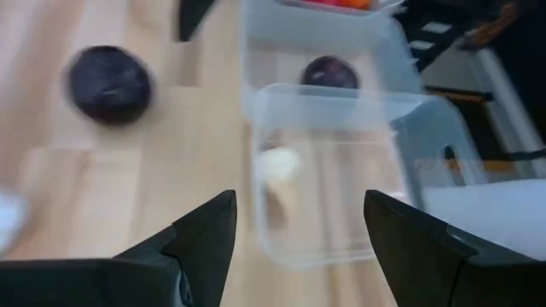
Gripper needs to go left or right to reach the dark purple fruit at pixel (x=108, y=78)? Left.
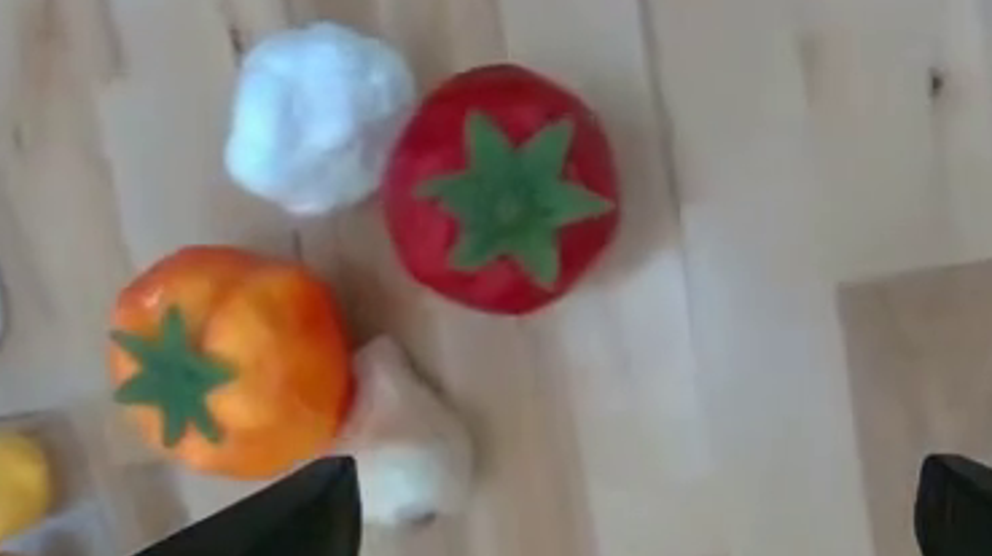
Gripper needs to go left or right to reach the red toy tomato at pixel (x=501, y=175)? Left.
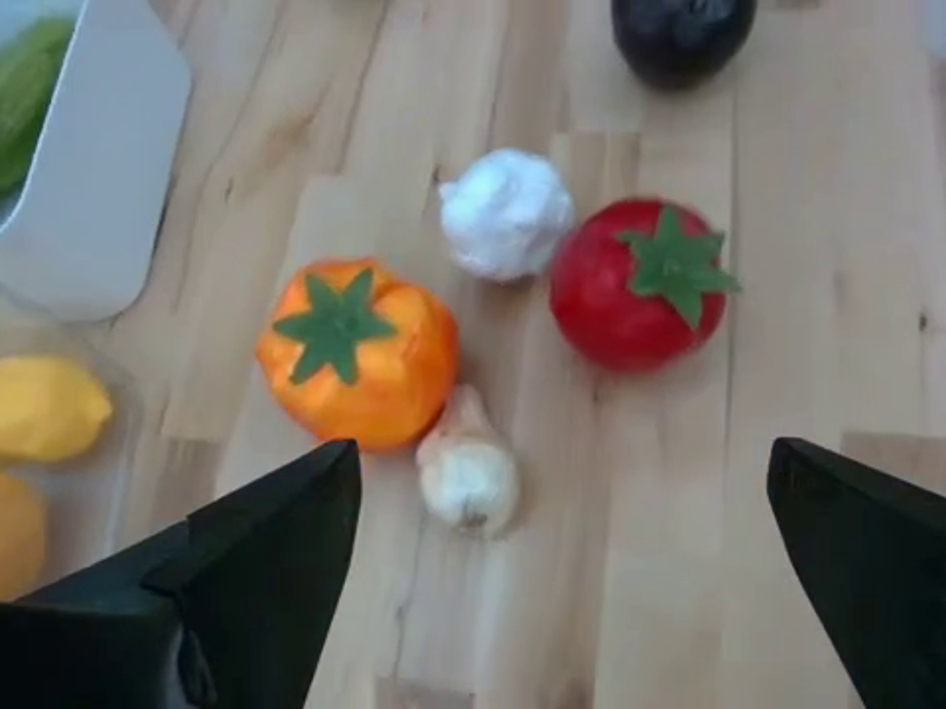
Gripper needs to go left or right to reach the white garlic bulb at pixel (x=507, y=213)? Left.
